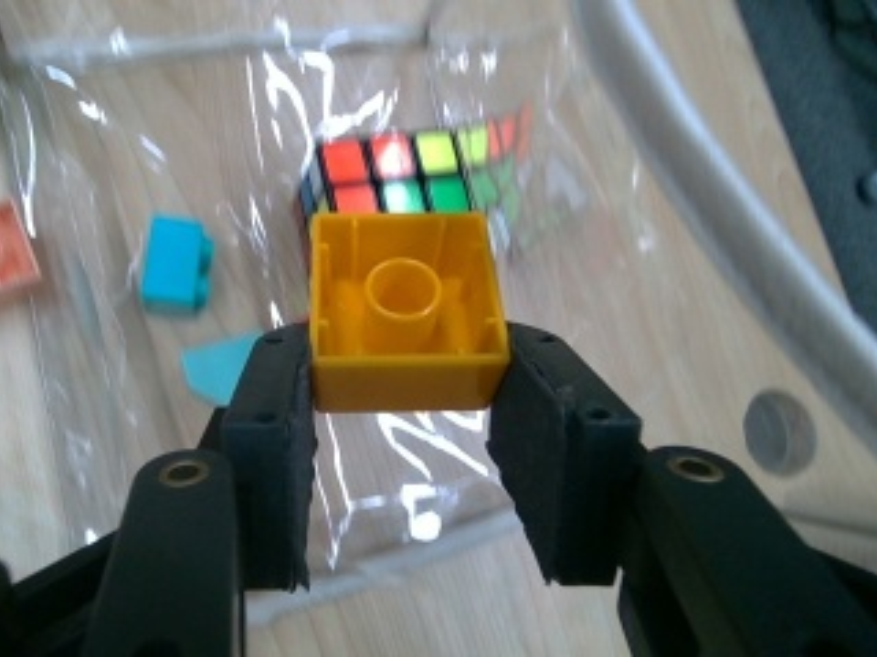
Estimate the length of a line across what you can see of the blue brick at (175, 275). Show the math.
Actual size: about 3.3 cm
Edges: (171, 310), (183, 220)
Size in pixels = sqrt((183 - 171)^2 + (310 - 220)^2) = 91 px
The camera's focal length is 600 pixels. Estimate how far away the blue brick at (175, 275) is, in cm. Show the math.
Distance = focal length * actual size / size in pixels = 600 * 3.3 / 91 = 21.8 cm
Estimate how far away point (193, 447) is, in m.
0.24
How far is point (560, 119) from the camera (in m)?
0.32
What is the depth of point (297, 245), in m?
0.26
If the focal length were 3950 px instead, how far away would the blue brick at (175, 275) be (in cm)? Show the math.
Distance = focal length * actual size / size in pixels = 3950 * 3.3 / 91 = 143.2 cm
